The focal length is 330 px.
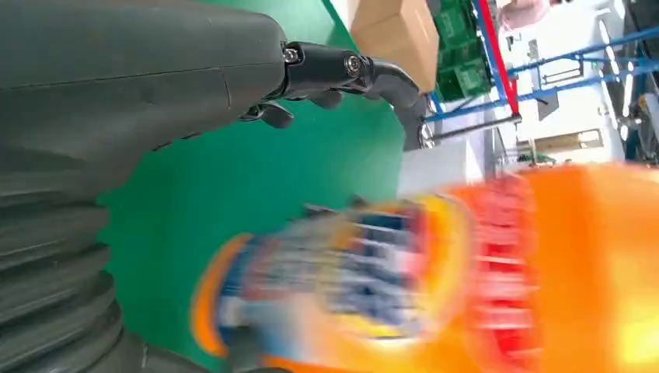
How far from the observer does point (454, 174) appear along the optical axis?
1.499 meters

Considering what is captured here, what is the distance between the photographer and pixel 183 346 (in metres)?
0.320

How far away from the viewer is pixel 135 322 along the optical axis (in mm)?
288

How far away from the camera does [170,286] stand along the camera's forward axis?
1.043ft

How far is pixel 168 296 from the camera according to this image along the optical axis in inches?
12.39

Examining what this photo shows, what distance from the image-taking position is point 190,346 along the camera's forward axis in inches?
12.78

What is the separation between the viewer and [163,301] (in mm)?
310
